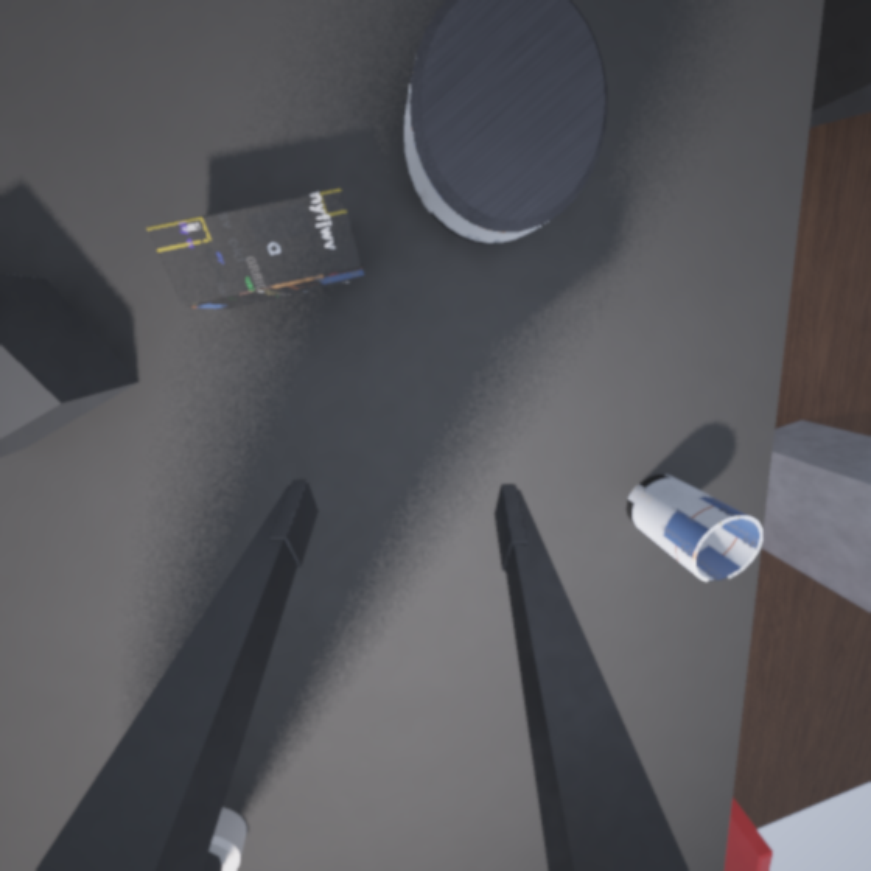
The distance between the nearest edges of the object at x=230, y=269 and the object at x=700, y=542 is 23.3 cm.
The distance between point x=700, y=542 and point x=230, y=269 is 27.3 cm.
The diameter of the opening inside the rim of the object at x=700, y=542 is 4.4 cm.
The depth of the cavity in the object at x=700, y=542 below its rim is 5.1 cm.
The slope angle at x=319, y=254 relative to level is 0 deg.
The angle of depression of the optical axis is 69 deg.
